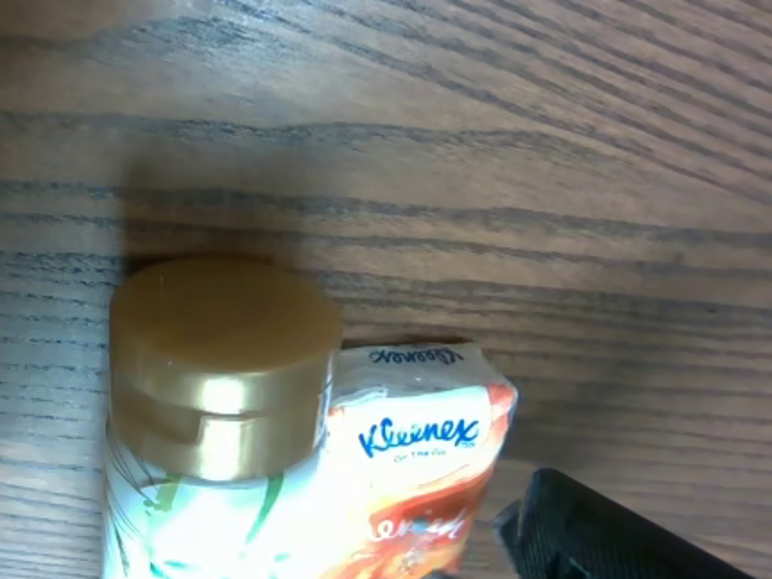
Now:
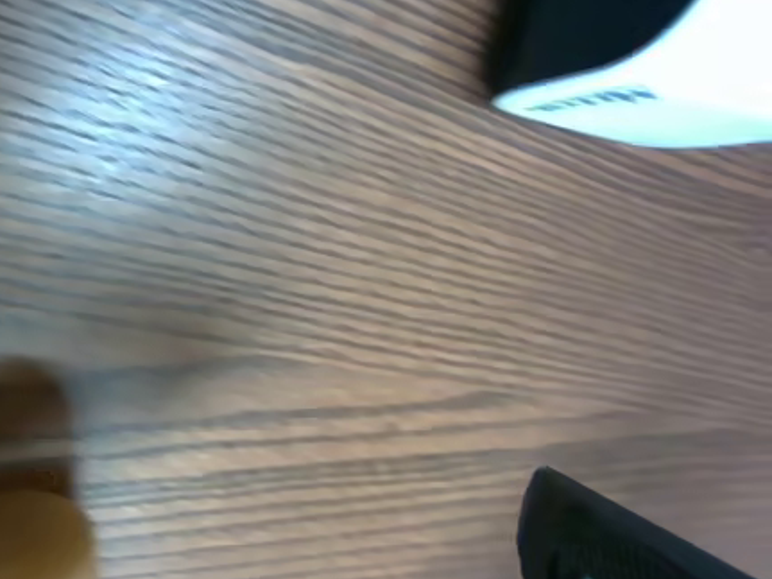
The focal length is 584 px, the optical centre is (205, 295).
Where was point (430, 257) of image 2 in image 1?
out of view
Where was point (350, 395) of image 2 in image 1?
[639, 208]
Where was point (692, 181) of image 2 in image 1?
out of view
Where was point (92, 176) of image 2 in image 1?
out of view
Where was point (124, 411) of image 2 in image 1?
[369, 184]
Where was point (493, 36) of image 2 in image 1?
out of view
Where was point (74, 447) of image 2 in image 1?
[305, 222]
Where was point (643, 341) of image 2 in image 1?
out of view
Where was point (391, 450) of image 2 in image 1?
[664, 290]
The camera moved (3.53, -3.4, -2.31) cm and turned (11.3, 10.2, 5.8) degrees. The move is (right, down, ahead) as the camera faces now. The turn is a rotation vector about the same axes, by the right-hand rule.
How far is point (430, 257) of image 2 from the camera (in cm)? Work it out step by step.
Match in image 1: out of view, so can't triangulate
Depth by eye ≈ 18.8 cm
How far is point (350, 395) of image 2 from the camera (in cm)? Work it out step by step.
Match in image 1: (639, 208)
Lens distortion: small
Without the rotation = (639, 208) rotated by (-11.3, -10.2, -5.8) degrees = (486, 293)
Parallax in x = 486 − 350 = 136 px
Pixels from centre = 486 − 205 = 281 px
Depth = (focal length × move right − pixels from centre × move ahead) ÷ parallax = (584 × 3.53 − 281 × (-2.31)) ÷ 136 = (2061.52 − (-649.11)) ÷ 136 = 2710.63 ÷ 136 = 19.9 cm
